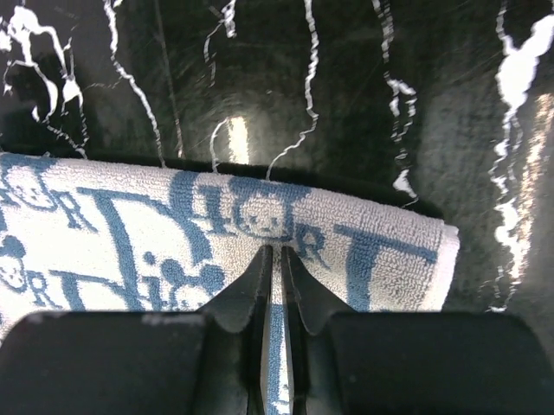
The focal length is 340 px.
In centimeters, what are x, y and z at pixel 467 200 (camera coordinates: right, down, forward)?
(7.2, -0.4, 12.9)

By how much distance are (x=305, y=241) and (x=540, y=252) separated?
91 mm

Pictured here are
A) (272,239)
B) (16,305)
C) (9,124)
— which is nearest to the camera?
(272,239)

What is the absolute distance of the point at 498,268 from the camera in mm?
136

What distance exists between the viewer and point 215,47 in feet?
0.42

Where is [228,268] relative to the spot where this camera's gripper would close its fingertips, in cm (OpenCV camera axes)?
(-2.2, 0.7, 0.5)

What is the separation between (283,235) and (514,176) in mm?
88

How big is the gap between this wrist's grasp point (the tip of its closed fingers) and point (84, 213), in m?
0.09

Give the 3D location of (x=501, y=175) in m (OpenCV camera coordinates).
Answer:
(0.081, -0.013, 0.123)

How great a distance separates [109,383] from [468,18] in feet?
0.44

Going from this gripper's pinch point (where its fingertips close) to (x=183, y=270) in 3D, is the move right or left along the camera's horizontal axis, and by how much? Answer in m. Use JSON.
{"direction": "left", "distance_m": 0.044}

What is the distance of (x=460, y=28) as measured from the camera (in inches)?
4.29

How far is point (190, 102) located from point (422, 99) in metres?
0.09

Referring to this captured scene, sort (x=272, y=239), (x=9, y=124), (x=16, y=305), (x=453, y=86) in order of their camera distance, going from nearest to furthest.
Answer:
(x=453, y=86) < (x=272, y=239) < (x=9, y=124) < (x=16, y=305)

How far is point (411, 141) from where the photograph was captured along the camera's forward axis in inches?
4.93

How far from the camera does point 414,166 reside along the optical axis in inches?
5.06

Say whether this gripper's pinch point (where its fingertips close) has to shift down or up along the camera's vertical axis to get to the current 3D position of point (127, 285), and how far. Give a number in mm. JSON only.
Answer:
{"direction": "down", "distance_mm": 19}

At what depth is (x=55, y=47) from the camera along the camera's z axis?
141mm

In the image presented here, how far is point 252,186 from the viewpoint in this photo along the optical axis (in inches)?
5.35

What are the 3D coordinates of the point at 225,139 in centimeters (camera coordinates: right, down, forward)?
(-2.3, -3.0, 14.1)

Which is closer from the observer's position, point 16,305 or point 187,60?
point 187,60

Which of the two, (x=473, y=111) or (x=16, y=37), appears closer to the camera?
(x=473, y=111)

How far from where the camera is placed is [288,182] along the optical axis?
0.14 meters

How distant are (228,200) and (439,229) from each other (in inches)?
3.20

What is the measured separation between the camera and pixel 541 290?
0.14 meters

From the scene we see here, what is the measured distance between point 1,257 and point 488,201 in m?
0.24
